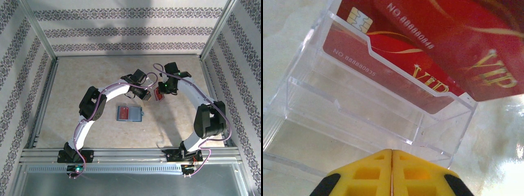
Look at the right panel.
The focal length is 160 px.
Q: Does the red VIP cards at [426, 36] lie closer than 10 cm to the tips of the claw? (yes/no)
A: Yes.
